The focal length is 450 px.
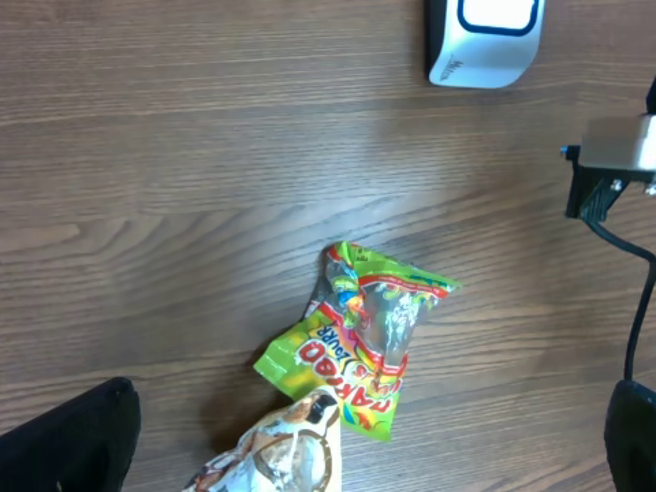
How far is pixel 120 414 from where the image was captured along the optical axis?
9.2 centimetres

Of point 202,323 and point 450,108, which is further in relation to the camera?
point 450,108

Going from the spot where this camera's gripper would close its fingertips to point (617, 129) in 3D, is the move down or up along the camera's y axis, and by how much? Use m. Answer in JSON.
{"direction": "up", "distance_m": 0.089}

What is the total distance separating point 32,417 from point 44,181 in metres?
0.194

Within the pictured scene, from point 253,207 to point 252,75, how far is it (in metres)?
0.120

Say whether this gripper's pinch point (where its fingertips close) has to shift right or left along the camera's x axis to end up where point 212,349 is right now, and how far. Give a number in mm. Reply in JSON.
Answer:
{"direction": "left", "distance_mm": 107}

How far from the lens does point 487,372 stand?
42.1 centimetres

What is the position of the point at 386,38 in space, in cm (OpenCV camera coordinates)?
(5.7, -20.0, 42.5)

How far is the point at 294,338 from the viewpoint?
0.368 metres

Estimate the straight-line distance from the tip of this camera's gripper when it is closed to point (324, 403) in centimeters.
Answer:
27.7

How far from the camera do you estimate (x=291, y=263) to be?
0.406 meters

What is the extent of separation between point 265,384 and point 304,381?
49 millimetres

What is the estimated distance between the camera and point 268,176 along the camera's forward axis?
0.408 metres

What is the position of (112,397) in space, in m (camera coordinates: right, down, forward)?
(-0.042, 0.029, 0.090)

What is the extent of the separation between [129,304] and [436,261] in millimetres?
276

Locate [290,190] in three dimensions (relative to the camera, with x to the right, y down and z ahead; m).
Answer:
(-0.033, -0.050, 0.409)

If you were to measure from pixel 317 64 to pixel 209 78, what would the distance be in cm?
9.8

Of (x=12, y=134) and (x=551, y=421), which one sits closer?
(x=12, y=134)

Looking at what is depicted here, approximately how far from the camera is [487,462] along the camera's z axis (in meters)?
0.417

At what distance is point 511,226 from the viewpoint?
43.1 centimetres

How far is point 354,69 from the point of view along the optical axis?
0.420 metres

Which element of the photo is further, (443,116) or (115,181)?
(443,116)

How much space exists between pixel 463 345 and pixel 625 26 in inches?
15.40

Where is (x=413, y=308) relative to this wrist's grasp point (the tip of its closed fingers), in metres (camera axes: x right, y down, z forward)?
(0.063, 0.017, 0.267)

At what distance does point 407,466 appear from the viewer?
16.09 inches
